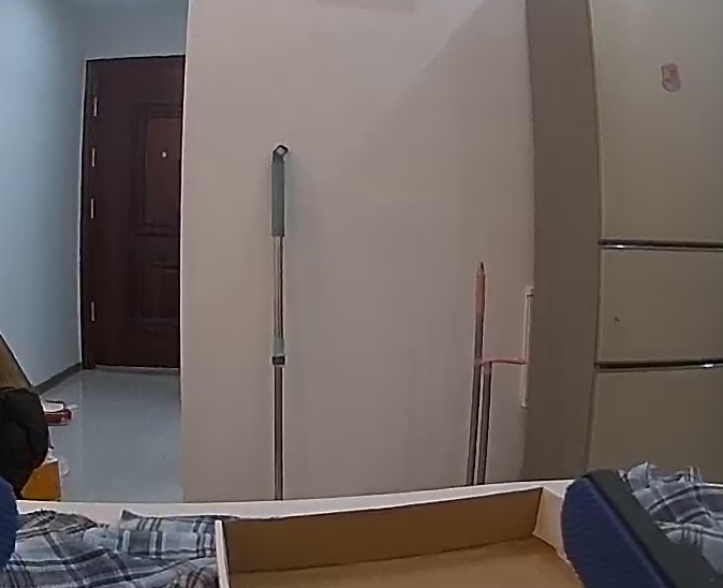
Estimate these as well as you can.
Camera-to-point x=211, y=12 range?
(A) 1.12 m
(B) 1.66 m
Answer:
(B)
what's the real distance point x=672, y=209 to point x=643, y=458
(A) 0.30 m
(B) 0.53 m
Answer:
(B)
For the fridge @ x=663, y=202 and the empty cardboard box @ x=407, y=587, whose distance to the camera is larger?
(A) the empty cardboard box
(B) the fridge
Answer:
(B)
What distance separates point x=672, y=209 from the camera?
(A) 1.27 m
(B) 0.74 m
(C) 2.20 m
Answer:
(A)
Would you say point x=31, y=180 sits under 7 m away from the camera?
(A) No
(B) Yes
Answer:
(B)
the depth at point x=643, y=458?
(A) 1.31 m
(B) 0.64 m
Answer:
(A)
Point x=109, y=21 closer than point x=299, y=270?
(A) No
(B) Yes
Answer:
(A)
